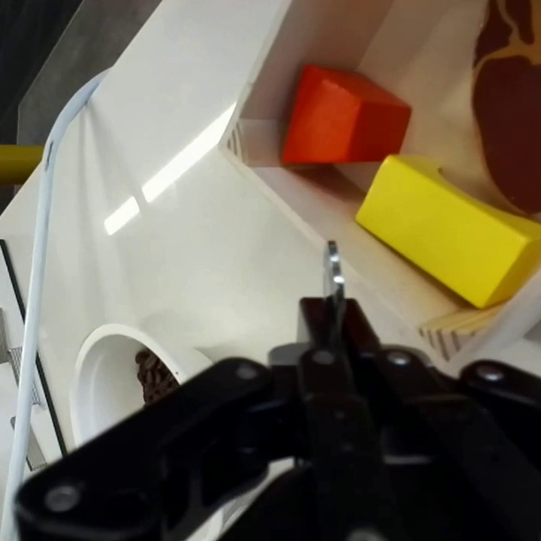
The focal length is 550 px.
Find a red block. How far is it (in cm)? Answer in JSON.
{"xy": [351, 117], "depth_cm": 20.9}
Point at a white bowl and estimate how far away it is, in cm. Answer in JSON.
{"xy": [107, 389], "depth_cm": 36.3}
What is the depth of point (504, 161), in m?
0.20
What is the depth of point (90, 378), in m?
0.35
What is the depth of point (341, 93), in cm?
21.0
